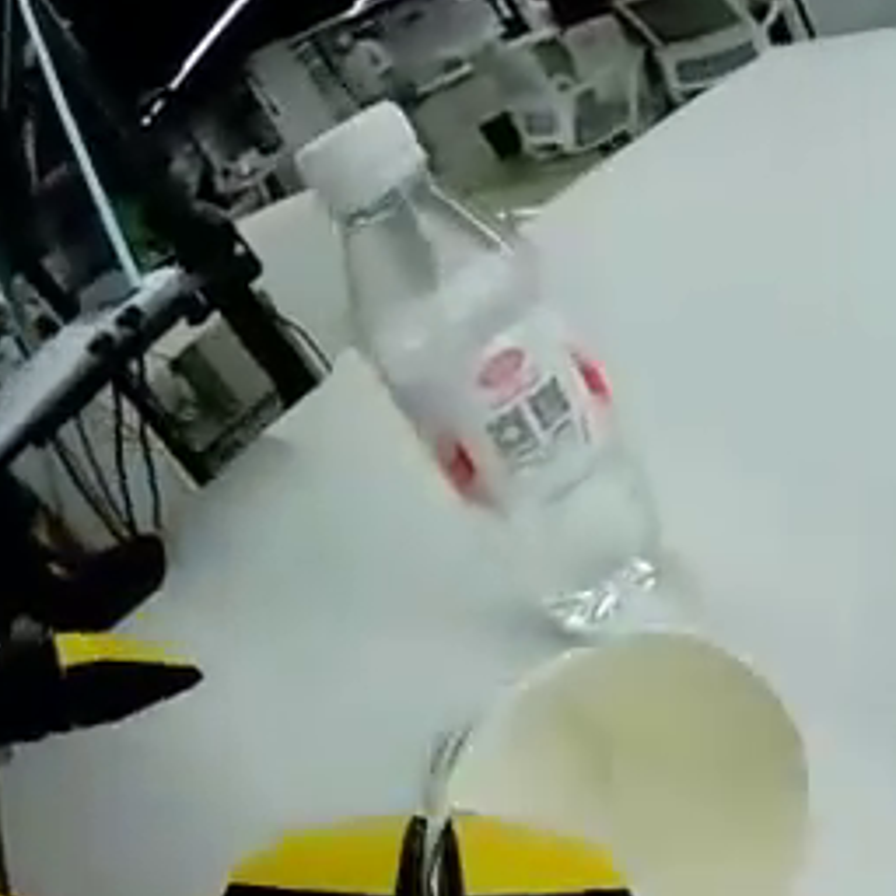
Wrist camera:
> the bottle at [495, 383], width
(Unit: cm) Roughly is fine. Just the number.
5
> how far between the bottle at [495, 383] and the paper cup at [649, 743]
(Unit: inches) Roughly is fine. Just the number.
4
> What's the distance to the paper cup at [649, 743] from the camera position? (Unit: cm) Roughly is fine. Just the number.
11
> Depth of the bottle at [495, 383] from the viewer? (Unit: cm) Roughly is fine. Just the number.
19
